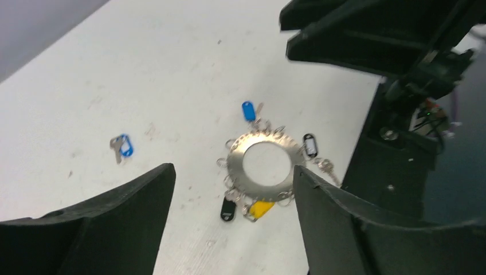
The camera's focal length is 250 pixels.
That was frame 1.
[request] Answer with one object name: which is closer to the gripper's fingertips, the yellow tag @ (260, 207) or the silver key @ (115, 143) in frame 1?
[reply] the yellow tag
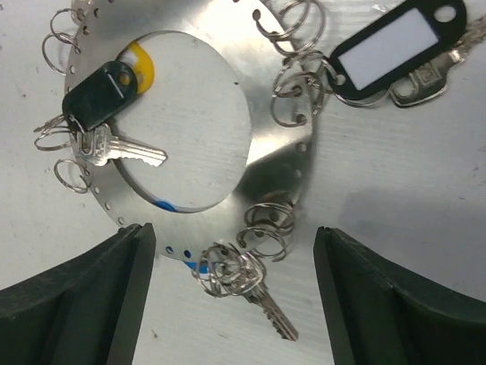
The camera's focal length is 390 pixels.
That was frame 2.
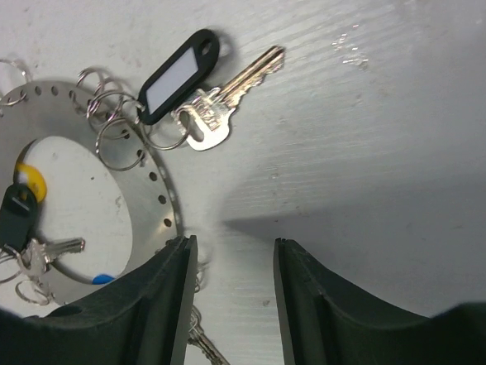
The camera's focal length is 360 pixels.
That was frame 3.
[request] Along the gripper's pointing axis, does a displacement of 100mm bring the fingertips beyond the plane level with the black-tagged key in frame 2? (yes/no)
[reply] yes
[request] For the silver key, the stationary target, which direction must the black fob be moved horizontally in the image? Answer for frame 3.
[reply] right
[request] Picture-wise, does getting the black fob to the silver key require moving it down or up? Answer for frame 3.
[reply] up
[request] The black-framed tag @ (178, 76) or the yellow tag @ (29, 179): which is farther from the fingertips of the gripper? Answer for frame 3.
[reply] the yellow tag
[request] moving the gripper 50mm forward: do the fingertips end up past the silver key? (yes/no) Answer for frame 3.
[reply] yes
